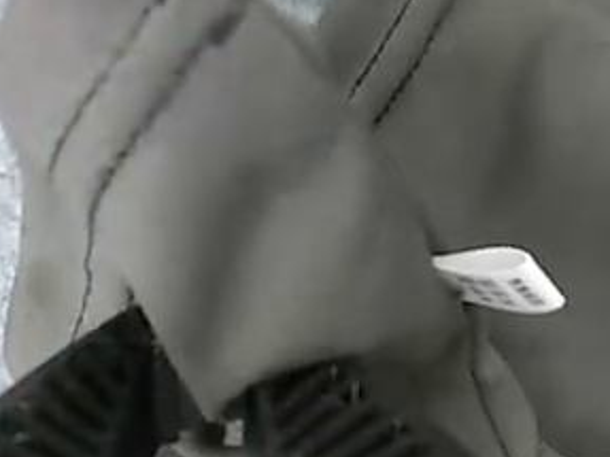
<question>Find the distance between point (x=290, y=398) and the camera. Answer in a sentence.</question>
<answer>From the lens, point (x=290, y=398) is about 0.111 meters away.</answer>
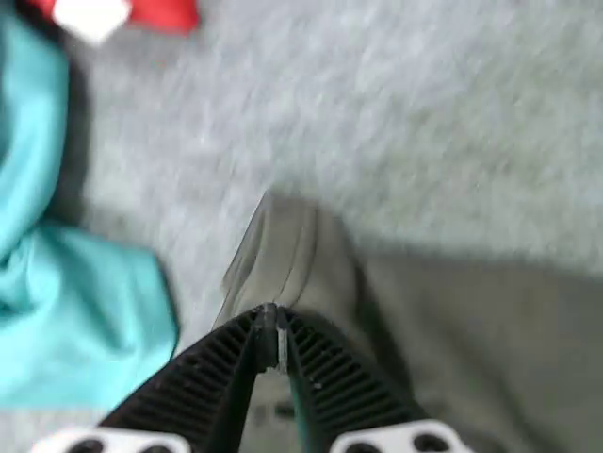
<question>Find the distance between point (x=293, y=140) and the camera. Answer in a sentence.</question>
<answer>From the lens, point (x=293, y=140) is about 0.155 meters away.</answer>
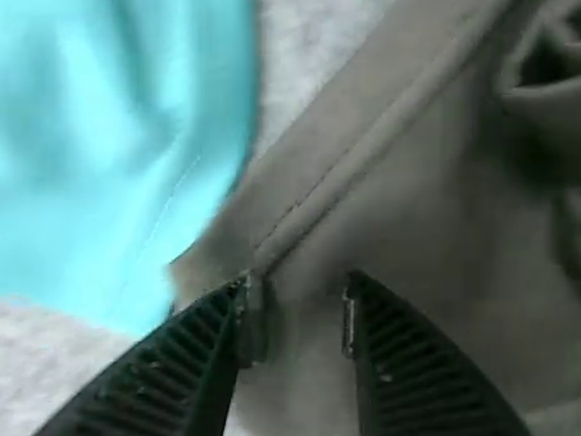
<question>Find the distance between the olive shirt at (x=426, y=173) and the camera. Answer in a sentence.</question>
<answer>From the lens, the olive shirt at (x=426, y=173) is about 0.123 meters away.</answer>
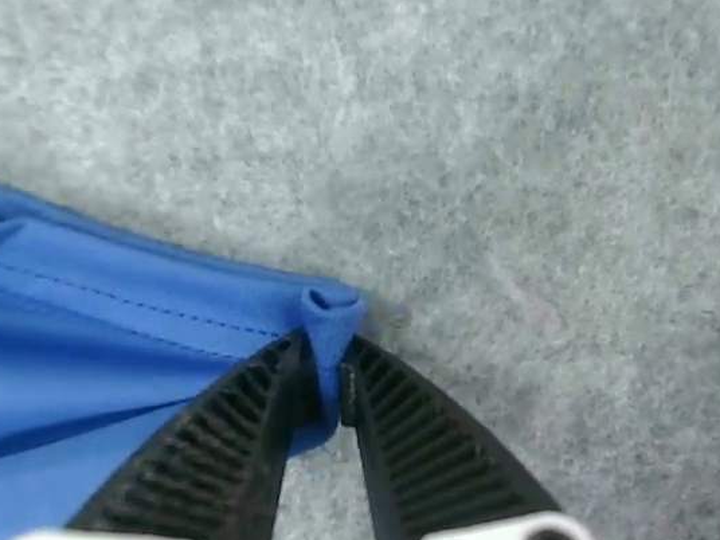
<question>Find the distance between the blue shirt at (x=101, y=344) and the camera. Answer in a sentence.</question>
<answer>From the lens, the blue shirt at (x=101, y=344) is about 0.118 meters away.</answer>
